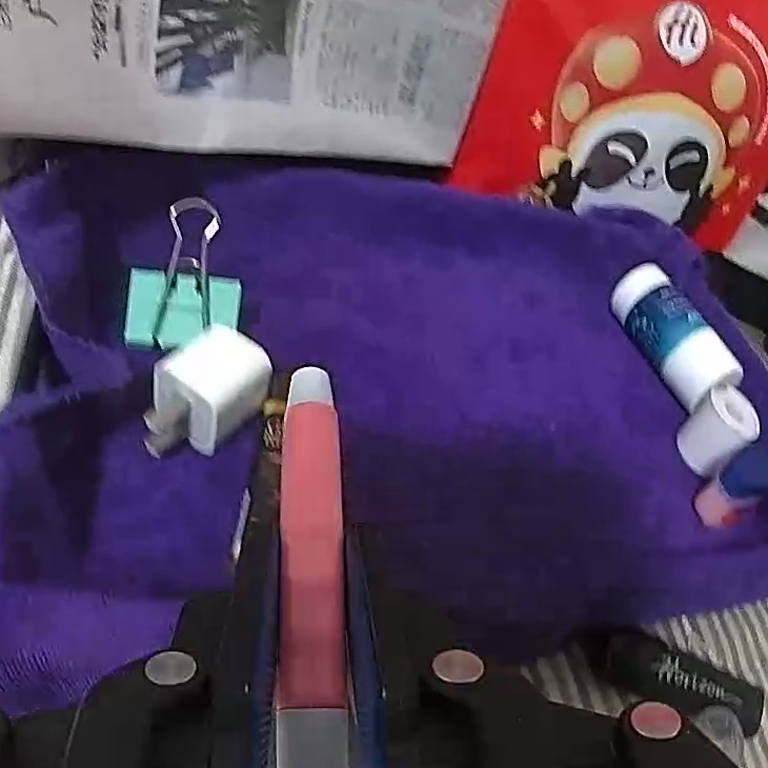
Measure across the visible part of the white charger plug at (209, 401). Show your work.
Physical size ≈ 3.3 cm
Endpoints: (167, 355), (236, 432)
Size in the image = √((236 - 167)² + (432 - 355)²) = 103 px
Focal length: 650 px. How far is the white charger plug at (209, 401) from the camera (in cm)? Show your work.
Distance from the camera = focal length × physical size / size in the image = 650 × 3.3 / 103 = 20.8 cm
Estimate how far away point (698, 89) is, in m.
0.279
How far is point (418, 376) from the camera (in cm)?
25.5
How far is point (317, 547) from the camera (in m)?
0.116
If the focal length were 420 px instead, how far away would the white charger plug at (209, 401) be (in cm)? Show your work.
Distance from the camera = focal length × physical size / size in the image = 420 × 3.3 / 103 = 13.5 cm
